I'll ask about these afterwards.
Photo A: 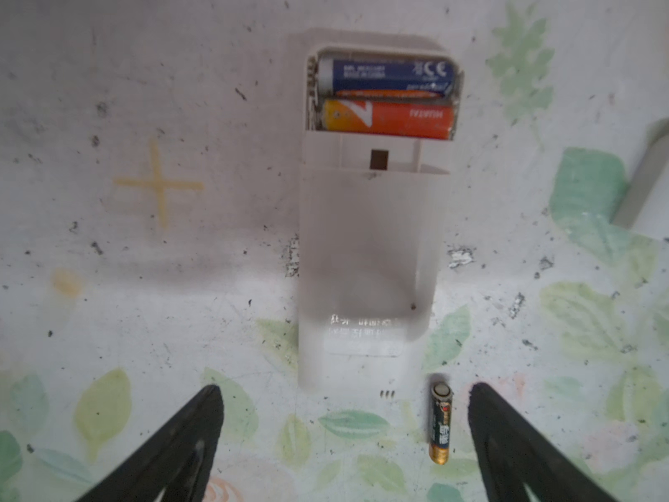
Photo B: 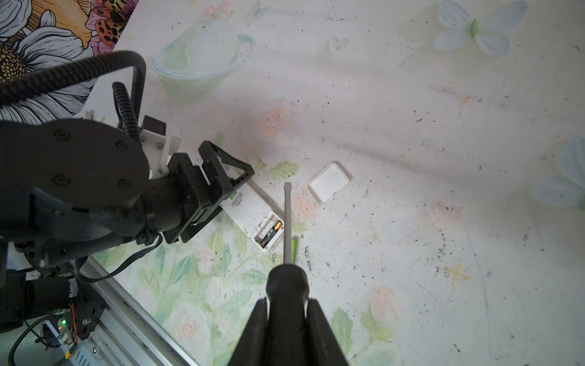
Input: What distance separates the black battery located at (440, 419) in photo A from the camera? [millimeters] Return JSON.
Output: {"result_mm": 138}
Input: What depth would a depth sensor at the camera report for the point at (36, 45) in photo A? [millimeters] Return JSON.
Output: {"result_mm": 98}
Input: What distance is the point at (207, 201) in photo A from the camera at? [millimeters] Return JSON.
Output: {"result_mm": 114}
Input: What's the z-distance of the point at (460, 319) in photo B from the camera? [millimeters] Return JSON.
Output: {"result_mm": 232}
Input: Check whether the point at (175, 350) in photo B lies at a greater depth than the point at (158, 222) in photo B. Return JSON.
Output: {"result": true}
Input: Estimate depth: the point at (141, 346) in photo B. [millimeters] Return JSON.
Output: {"result_mm": 350}
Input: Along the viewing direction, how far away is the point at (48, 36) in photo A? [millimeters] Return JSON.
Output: {"result_mm": 97}
